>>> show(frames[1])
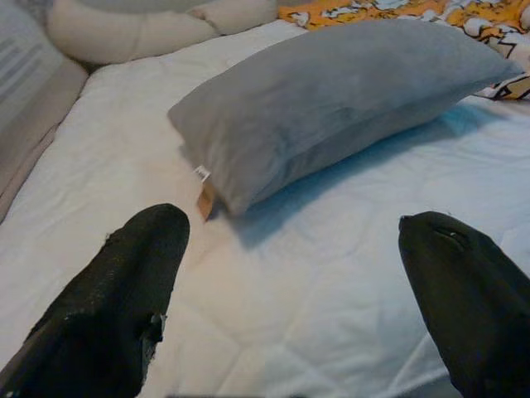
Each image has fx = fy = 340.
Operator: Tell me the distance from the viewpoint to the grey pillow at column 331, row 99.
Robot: Roughly 35.4 cm.
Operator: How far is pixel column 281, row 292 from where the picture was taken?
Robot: Roughly 32.6 cm.
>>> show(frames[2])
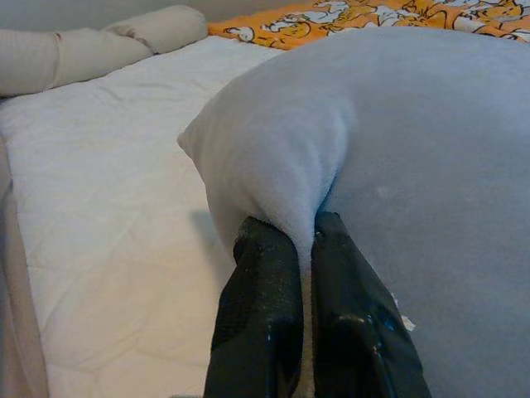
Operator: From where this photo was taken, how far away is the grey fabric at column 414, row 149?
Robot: Roughly 11.2 cm.
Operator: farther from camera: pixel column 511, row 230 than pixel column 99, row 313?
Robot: No.
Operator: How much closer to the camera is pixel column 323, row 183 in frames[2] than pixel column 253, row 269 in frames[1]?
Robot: 25.4 cm.
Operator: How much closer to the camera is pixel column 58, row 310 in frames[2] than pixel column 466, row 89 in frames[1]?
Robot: 7.0 cm.
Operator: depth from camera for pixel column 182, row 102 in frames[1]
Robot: Roughly 46.9 cm.
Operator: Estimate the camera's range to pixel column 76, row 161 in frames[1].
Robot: Roughly 59.7 cm.
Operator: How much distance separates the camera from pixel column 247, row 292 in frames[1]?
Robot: Roughly 33.0 cm.
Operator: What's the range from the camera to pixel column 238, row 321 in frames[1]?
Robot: Roughly 31.1 cm.
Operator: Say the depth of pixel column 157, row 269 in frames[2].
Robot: Roughly 36.1 cm.
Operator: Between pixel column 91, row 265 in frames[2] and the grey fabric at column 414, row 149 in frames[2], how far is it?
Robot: Roughly 37.6 cm.
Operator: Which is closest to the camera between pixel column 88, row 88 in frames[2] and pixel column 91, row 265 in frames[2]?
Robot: Pixel column 91, row 265 in frames[2].
